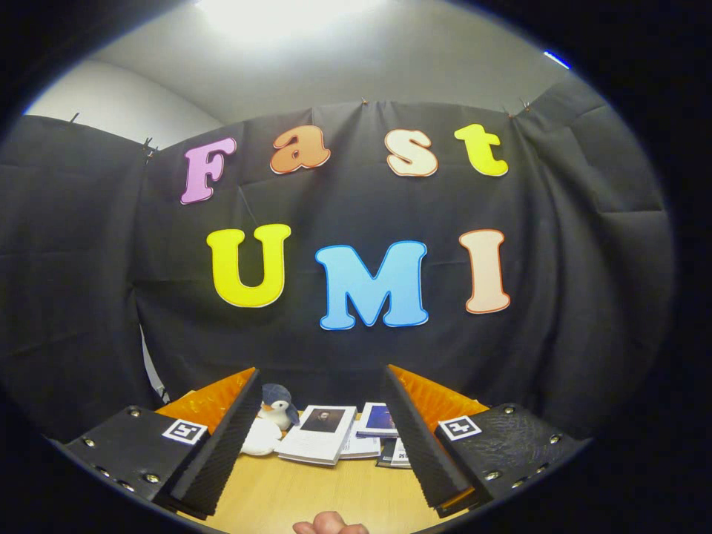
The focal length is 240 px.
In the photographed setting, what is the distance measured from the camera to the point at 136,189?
88.3cm

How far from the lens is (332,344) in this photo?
0.77 metres

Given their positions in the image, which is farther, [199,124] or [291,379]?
[199,124]

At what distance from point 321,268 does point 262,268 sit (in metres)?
0.22

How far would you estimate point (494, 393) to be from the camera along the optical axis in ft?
2.30

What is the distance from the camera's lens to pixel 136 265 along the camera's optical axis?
2.887 feet

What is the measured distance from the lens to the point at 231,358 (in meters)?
0.80

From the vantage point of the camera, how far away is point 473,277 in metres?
0.74

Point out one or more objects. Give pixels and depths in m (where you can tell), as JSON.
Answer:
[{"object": "plain light wall", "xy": [122, 104]}, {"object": "small stuffed penguin", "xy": [282, 408], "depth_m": 0.554}, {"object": "black cloth wall", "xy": [62, 297]}, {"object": "pale wooden bench", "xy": [315, 494]}, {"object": "pale book", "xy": [321, 434], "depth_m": 0.505}, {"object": "small square marker", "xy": [185, 431]}]

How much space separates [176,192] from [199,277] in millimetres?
523

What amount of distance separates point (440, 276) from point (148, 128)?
2.65 metres

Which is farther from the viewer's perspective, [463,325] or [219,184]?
[219,184]

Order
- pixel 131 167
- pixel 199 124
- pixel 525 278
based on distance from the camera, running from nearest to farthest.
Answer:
pixel 525 278 < pixel 131 167 < pixel 199 124

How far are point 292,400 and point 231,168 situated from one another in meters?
1.11

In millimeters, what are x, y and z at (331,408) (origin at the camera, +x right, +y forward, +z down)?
(-60, 642, 508)

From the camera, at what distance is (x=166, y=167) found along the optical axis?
913 millimetres

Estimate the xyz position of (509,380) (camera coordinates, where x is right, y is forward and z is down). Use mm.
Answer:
(609, 694, 478)

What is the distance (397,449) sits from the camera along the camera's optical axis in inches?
16.83
